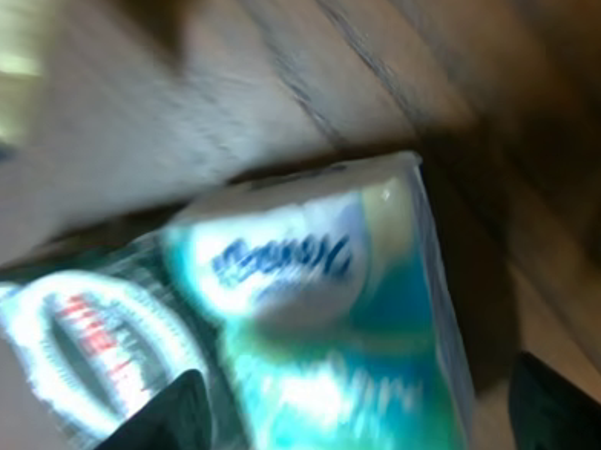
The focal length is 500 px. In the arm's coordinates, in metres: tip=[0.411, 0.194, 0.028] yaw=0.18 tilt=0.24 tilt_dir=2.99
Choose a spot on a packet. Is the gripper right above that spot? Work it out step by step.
Packet: at (304, 259)
Where the gripper would land: (352, 379)
Gap right in the picture: about -0.011 m
Gap up in the picture: about 0.024 m
Picture right, in the arm's axes = (cos(yaw), sin(yaw)) = (cos(0.18), sin(0.18)) = (0.984, 0.179)
Picture up, in the arm's axes = (-sin(yaw), cos(yaw)) = (-0.179, 0.984)
Move = gap right * picture right + gap up * picture up = -0.011 * (0.984, 0.179) + 0.024 * (-0.179, 0.984) = (-0.015, 0.022) m
New position = tip + move = (0.411, 0.194) + (-0.015, 0.022) = (0.396, 0.216) m
Length of the move = sqrt((-0.015)^2 + 0.022^2) = 0.027 m
Lined up (within 0.02 m)? 0.027 >= 0.02, so no
